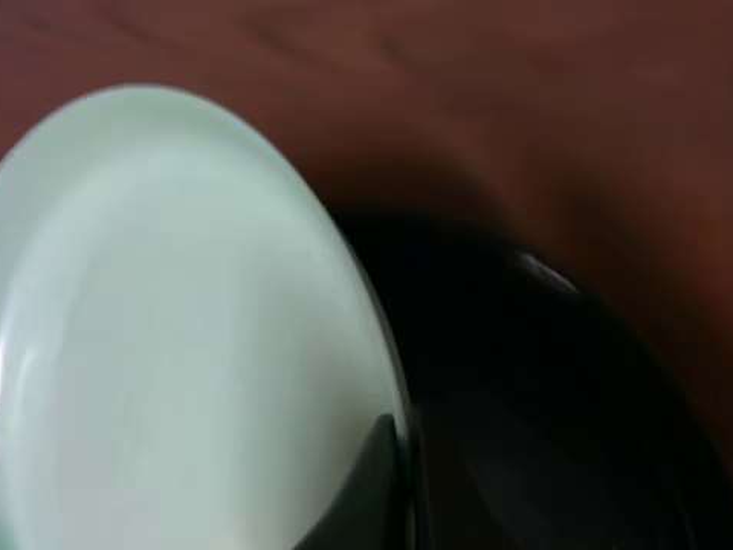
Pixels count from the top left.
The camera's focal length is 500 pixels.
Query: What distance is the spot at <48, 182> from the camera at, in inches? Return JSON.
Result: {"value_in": 5.8}
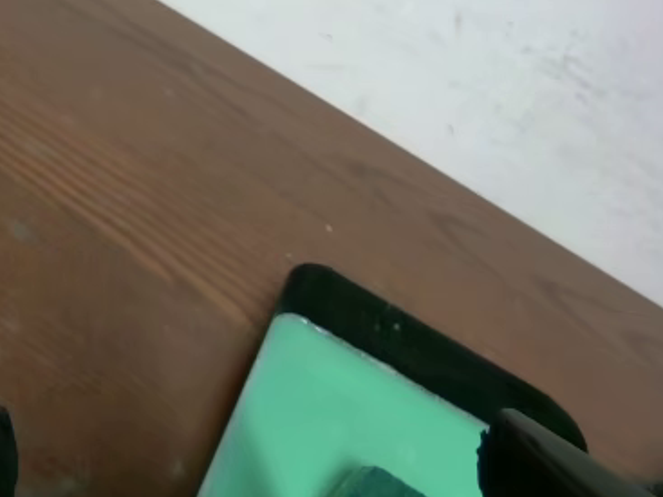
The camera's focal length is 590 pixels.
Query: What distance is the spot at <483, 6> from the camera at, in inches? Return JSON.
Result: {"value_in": 21.1}
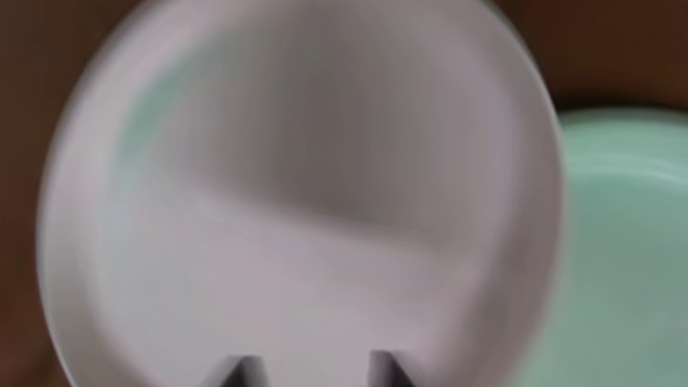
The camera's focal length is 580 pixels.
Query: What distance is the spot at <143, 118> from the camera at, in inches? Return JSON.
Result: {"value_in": 8.3}
